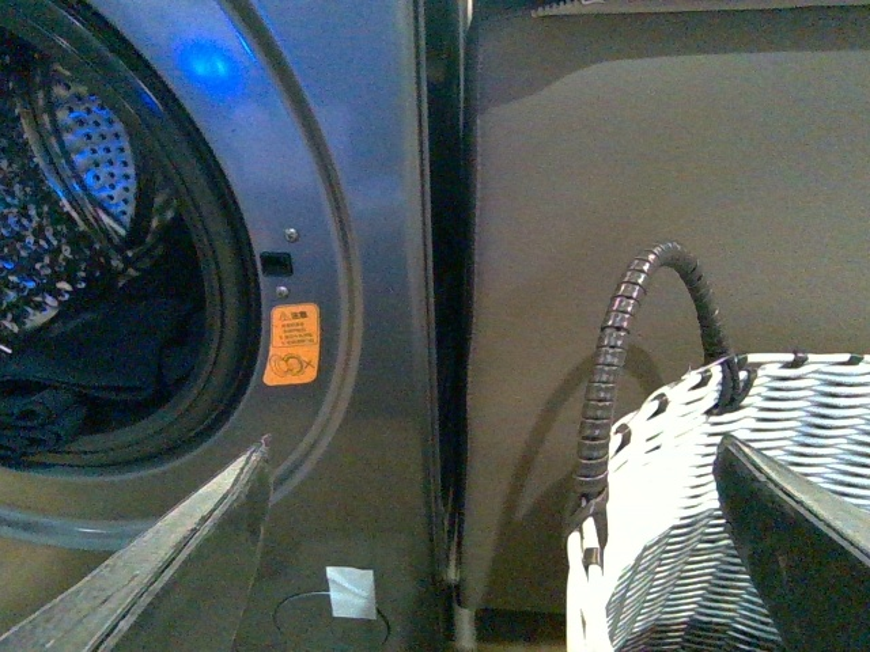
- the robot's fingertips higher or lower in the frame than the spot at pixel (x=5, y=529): higher
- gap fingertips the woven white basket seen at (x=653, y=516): 0.258 meters
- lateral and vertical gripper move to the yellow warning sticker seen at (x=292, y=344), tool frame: left by 0.099 meters, down by 0.109 meters
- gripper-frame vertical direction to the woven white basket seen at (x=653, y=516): down
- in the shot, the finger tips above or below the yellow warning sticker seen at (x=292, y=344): below
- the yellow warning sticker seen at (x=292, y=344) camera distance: 0.345 meters
